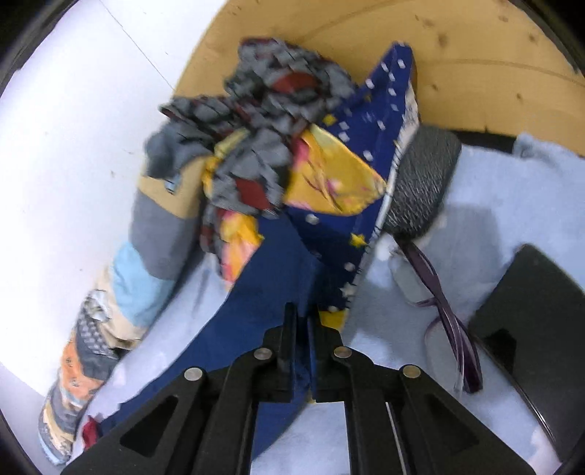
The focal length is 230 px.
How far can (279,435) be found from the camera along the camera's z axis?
0.143 metres

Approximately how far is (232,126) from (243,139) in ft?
0.280

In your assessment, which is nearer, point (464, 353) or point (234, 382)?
point (234, 382)

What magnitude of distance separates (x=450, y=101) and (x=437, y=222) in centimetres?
17.7

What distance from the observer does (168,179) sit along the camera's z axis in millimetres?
302

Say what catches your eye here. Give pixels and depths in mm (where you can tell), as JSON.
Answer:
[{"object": "starry blue pillow", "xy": [365, 146], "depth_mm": 186}, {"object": "navy sleeve", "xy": [256, 292]}, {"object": "wooden headboard", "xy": [365, 44]}]

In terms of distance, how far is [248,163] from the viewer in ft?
0.716

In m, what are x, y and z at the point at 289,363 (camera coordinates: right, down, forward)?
(-0.003, 0.042, 0.077)

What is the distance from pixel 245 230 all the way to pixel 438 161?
0.203 m

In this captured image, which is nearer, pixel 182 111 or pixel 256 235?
pixel 256 235

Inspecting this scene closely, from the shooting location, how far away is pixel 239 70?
0.866 feet

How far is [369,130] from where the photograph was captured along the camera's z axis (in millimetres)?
191

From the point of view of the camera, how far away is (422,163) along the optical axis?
179 mm

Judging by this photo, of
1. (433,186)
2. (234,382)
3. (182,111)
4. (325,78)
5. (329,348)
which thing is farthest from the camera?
(182,111)

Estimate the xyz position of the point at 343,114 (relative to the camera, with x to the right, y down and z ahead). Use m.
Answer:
(0.050, -0.146, 0.207)

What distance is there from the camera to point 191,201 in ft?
1.051

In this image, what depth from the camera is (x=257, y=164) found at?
209mm

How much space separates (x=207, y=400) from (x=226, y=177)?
0.226 meters
